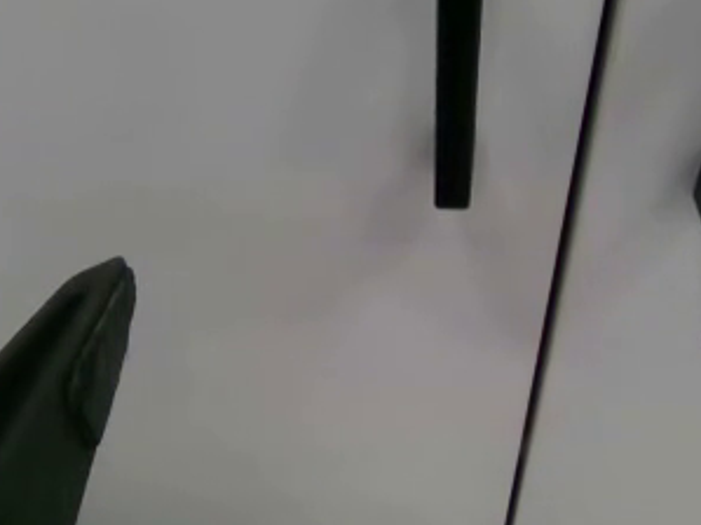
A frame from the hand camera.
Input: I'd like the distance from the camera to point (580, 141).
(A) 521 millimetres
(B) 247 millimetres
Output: (B)
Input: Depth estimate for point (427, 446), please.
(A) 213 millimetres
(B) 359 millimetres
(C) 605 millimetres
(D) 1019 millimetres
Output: (B)
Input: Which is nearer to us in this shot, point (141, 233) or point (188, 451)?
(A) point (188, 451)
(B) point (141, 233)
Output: (B)
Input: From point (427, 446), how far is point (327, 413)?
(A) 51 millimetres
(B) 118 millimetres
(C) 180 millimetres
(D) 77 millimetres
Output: (A)
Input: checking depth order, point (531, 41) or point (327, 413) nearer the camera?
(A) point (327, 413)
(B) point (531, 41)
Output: (B)
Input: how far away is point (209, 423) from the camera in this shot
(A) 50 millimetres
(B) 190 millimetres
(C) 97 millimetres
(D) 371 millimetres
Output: (D)
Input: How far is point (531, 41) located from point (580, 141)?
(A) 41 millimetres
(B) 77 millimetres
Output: (A)
